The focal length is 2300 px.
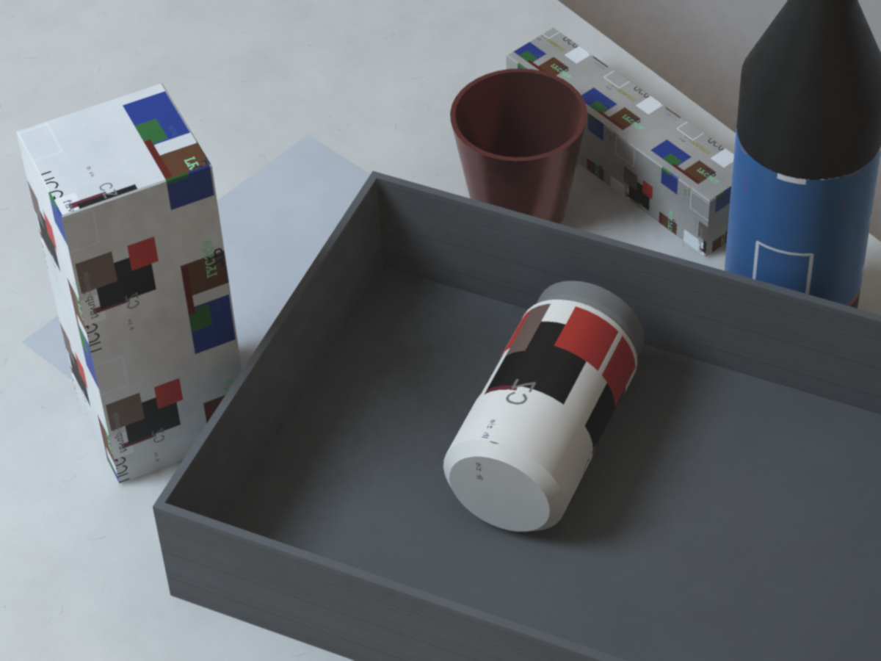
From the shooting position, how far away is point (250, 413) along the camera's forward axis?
1.221 meters

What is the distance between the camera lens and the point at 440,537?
121.6 centimetres

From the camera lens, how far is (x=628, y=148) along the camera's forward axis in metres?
1.356

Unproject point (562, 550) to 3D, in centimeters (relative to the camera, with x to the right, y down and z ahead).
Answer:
(6.4, 11.5, 120.7)

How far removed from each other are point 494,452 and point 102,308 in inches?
8.30

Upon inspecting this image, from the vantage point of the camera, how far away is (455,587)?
3.917 ft

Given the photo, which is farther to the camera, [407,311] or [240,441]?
[407,311]

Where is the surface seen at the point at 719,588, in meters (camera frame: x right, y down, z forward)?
(0.144, 0.133, 1.188)

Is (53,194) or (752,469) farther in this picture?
(752,469)

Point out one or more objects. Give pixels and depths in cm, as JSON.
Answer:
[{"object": "cup", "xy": [520, 129], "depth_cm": 137.8}, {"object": "box", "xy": [135, 273], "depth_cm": 114.7}]

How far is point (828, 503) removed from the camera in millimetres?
1223

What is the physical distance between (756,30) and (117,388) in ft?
2.490

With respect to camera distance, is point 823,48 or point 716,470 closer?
point 823,48

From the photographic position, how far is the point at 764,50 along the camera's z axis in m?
1.159

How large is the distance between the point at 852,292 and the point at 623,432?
147mm

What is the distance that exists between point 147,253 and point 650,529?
30.3 cm

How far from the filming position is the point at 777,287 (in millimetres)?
1231

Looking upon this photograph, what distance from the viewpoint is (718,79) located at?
185.4 cm
